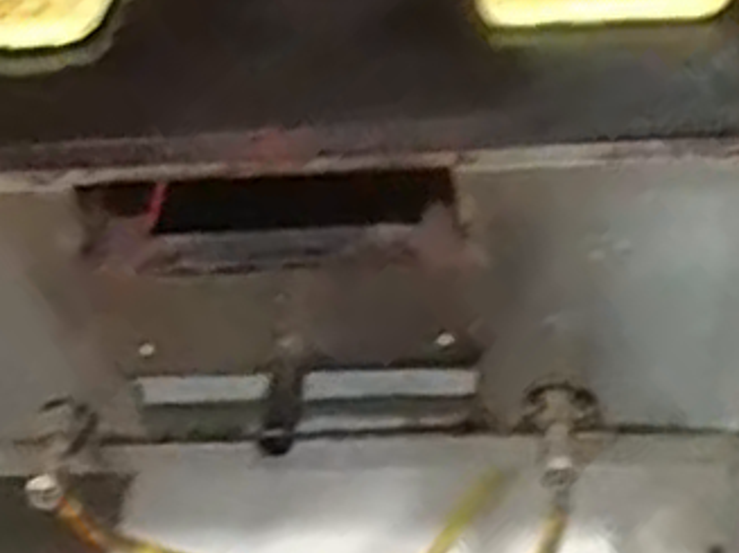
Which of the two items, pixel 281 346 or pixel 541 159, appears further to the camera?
pixel 281 346

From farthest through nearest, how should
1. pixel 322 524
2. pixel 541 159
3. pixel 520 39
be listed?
pixel 322 524
pixel 520 39
pixel 541 159

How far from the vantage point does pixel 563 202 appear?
2.910 feet

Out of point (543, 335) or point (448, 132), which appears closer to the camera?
point (448, 132)

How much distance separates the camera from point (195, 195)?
909 millimetres

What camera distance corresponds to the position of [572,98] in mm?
896

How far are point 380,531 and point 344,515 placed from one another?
46 mm

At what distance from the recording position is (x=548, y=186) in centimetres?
87.6

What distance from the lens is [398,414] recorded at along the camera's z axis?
3.361 feet

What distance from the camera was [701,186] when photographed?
2.905ft

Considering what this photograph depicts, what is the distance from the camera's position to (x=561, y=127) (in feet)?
2.88

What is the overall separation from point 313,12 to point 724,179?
313mm

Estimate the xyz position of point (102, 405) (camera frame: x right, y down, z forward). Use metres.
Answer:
(-0.197, 0.095, 1.050)

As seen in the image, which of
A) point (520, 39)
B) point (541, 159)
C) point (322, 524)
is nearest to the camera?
point (541, 159)

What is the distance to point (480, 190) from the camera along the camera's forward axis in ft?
2.94

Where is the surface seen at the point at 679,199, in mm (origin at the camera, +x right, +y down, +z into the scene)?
(197, -49, 892)

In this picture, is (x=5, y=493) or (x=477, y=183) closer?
(x=477, y=183)

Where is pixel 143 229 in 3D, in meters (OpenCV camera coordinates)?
(-0.149, -0.032, 0.933)

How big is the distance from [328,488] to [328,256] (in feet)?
2.44

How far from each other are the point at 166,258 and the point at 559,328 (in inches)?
10.67

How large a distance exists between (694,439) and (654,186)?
0.23 m

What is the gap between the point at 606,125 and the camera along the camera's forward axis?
876 mm

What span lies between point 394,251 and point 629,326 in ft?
0.56
